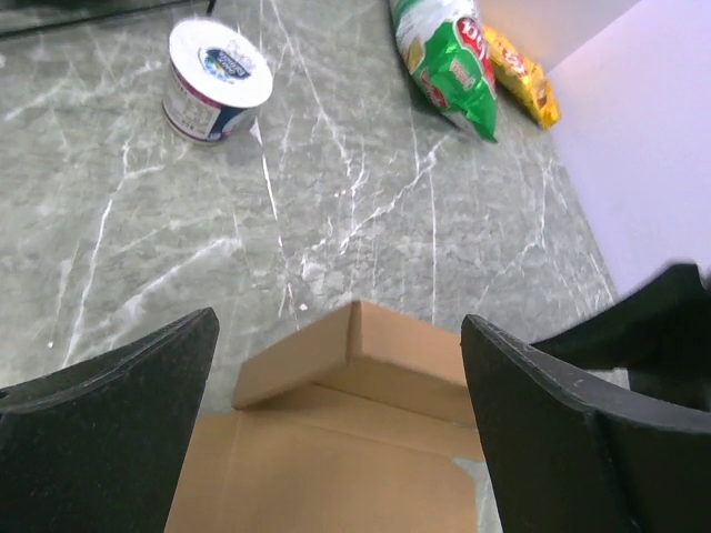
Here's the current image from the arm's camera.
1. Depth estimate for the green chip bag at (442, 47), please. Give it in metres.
That's 0.469m.
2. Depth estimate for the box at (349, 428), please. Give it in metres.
That's 0.323m.
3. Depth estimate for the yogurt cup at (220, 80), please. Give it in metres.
That's 0.292m.
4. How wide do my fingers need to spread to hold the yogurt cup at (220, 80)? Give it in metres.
Approximately 0.068m.
